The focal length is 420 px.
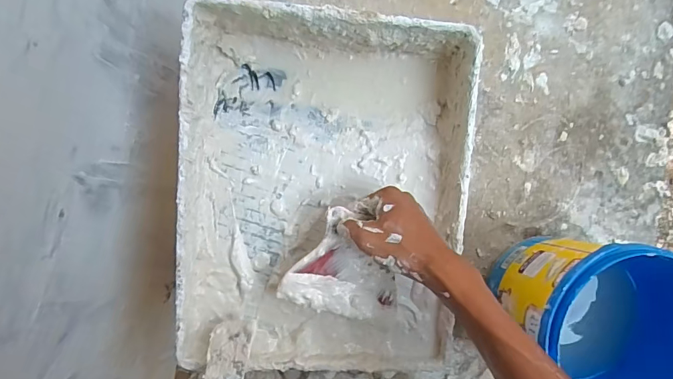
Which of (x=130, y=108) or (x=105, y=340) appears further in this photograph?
(x=105, y=340)

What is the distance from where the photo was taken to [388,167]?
0.456m

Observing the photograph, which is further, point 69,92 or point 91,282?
point 91,282

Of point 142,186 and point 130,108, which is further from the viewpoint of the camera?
point 142,186

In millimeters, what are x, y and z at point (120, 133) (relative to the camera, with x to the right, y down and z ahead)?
(-225, -59, 462)

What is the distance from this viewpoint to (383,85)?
1.559 feet

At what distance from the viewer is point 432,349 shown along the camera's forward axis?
1.457 ft

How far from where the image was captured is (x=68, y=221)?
0.410m

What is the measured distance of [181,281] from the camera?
415 millimetres

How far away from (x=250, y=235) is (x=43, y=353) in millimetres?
216

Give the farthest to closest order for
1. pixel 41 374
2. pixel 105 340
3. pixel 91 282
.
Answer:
pixel 105 340
pixel 91 282
pixel 41 374

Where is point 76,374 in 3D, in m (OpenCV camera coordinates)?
(-0.281, 0.202, 0.479)

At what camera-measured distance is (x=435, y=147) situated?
1.494ft

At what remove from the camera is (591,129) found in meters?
0.495

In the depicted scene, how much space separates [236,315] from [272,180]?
14.7 cm

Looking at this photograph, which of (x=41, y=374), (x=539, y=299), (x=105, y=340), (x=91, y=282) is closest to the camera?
(x=539, y=299)

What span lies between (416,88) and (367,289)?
22.9 centimetres

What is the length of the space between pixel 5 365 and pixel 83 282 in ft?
0.331

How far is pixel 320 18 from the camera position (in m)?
0.400

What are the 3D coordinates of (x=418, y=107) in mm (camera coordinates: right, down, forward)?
(94, -92, 470)

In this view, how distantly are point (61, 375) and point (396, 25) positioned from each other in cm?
48.9

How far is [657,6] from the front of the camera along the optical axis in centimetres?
49.7

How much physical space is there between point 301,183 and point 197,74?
14.4 cm
